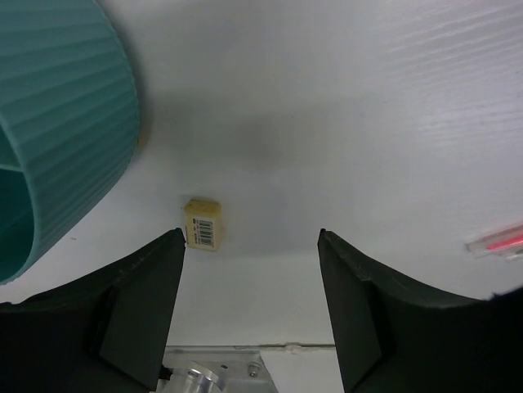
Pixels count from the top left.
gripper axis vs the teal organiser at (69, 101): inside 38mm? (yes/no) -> no
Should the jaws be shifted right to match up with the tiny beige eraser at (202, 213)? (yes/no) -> no
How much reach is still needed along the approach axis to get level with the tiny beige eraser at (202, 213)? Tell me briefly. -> Estimated 42mm.
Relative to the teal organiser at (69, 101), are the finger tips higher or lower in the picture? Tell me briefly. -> The finger tips are lower in the picture.
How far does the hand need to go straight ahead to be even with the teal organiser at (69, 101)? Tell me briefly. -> Roughly 21mm ahead of the tips.
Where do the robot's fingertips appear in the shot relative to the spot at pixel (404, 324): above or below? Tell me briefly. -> The robot's fingertips appear above the spot at pixel (404, 324) in the shot.
